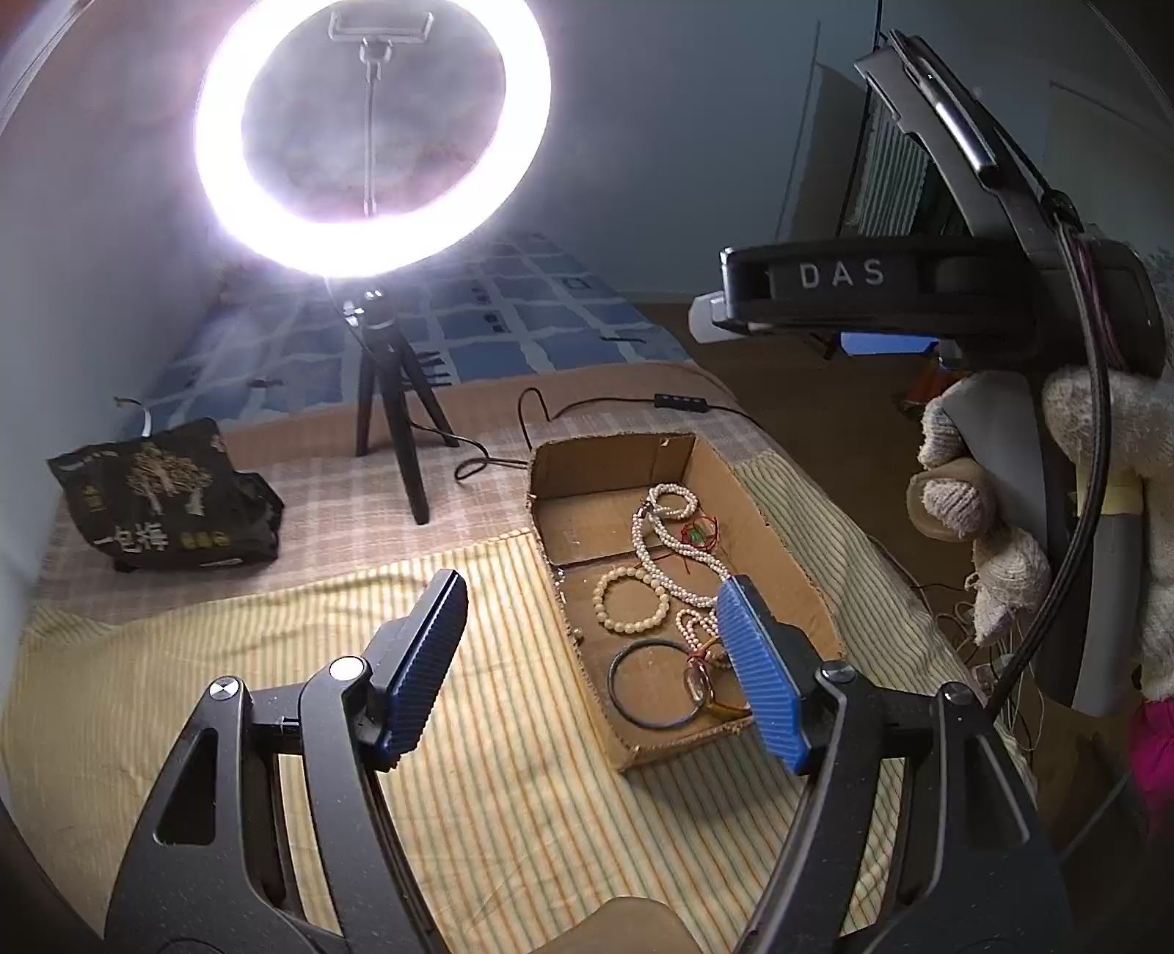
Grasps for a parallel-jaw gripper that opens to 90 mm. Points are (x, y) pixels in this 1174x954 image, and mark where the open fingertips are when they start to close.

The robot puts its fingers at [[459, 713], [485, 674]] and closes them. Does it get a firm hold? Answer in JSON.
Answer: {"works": false, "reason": "misses"}

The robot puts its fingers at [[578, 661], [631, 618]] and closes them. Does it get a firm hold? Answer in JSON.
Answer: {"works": false, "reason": "finger_hits_object"}

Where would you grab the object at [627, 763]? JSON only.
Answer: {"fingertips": [[542, 654], [581, 633]]}

